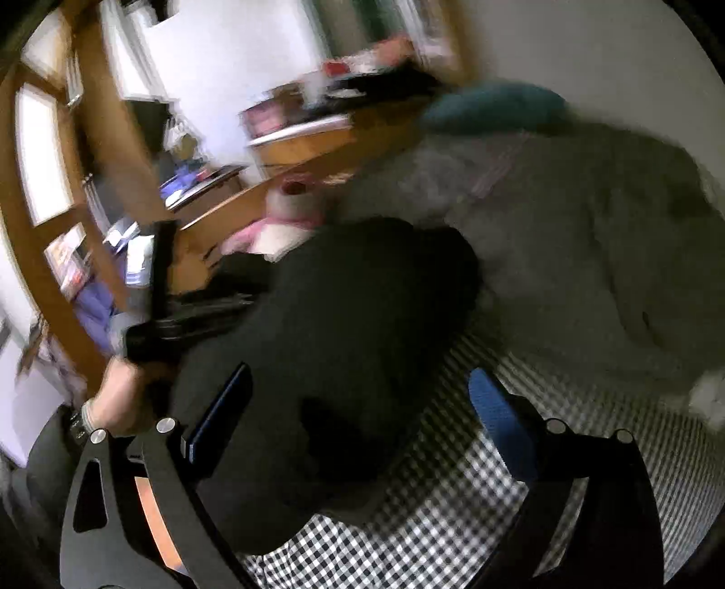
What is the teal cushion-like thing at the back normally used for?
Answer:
It is normally used for resting your head or leaning on.
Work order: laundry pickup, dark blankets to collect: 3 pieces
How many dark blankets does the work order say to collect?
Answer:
3 pieces
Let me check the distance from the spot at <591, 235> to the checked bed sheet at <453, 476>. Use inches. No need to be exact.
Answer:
About 15 inches
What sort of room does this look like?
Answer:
A bedroom
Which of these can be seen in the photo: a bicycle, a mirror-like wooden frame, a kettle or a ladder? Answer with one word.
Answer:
Frame
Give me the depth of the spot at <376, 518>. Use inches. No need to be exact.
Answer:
About 9 inches
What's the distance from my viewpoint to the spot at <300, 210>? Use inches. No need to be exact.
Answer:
About 21 inches
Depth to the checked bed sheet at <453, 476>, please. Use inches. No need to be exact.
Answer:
About 10 inches
